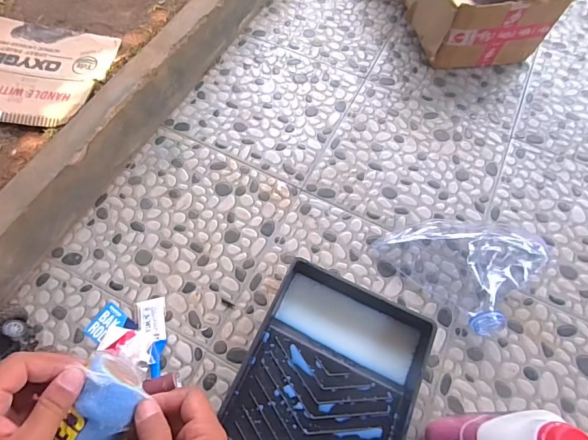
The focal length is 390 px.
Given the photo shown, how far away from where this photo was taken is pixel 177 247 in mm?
818

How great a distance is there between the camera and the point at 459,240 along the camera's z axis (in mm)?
842

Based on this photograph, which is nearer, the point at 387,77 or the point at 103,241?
the point at 103,241

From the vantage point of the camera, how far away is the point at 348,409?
68.5 centimetres

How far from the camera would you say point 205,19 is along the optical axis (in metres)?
0.942

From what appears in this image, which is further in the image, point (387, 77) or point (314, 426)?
point (387, 77)

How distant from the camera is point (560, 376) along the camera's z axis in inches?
30.00

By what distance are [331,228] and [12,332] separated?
61.6 centimetres

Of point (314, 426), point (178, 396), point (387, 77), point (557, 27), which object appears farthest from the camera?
point (557, 27)

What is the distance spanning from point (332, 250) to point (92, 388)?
0.588 meters

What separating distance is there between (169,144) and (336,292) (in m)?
0.522

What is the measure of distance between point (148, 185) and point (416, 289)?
2.039 feet

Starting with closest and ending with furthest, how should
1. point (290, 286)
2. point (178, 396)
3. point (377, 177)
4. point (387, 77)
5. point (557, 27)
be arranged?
point (178, 396) < point (290, 286) < point (377, 177) < point (387, 77) < point (557, 27)

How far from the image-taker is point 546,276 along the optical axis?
84.5 cm

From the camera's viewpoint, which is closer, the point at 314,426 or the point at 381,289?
the point at 314,426

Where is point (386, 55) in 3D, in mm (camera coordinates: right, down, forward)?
(259, -466, 1092)

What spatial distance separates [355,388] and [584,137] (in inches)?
33.50

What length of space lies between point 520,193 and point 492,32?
41.4 cm

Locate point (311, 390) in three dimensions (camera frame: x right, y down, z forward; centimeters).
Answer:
(2.8, 29.3, 69.5)

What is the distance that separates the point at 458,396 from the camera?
2.435ft

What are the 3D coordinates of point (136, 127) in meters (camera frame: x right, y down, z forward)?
(-0.367, -0.217, 0.882)

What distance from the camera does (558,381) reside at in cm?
75.8

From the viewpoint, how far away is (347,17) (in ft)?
3.793
